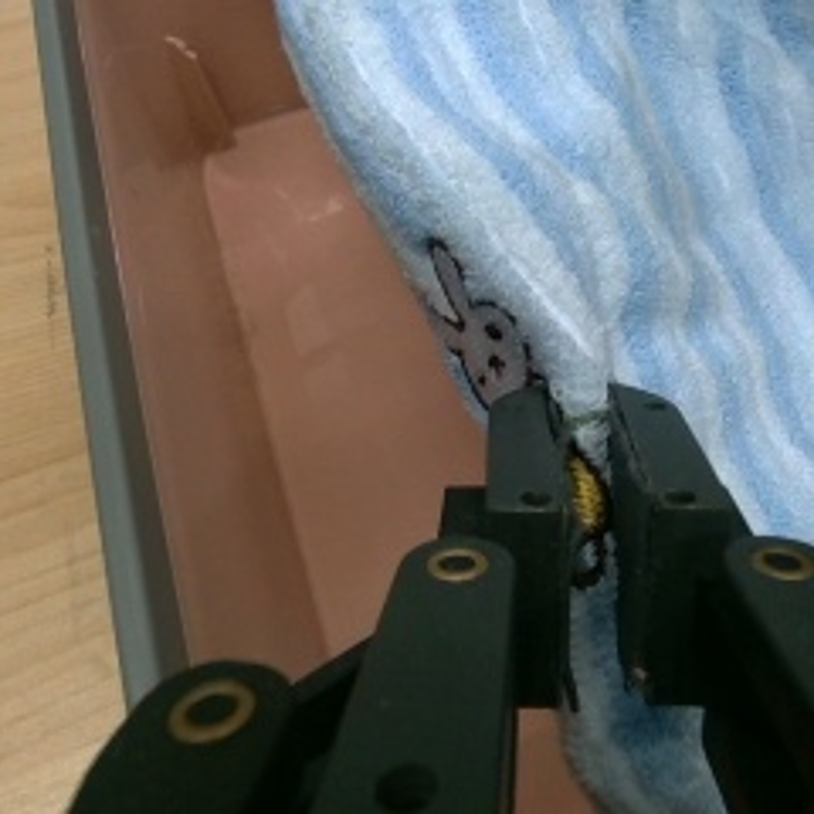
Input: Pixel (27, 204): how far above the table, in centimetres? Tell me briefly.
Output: Its height is 0.0 cm.
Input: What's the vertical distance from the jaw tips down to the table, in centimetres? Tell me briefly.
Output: I'd estimate 8.1 cm.
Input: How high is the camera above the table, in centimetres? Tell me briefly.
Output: The camera is at 18.5 cm.
